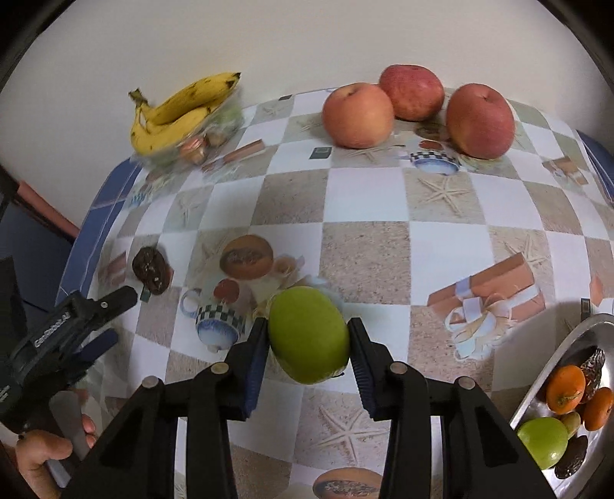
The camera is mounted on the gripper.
(1) Which of these two is further from the camera: the green fruit seen at 309,339, point 456,163?
Solution: Point 456,163 is further away.
(2) How far is the dark brown wrinkled fruit seen at 151,270 from me, looking through this camera, in meters?
Solution: 0.203 meters or so.
(3) farther from camera: point 249,133 or point 385,272?
Solution: Point 249,133 is the farther one.
(4) Which is further into the scene, the checkered tablecloth seen at 364,200 or point 423,265?
Solution: The more distant is the checkered tablecloth seen at 364,200.
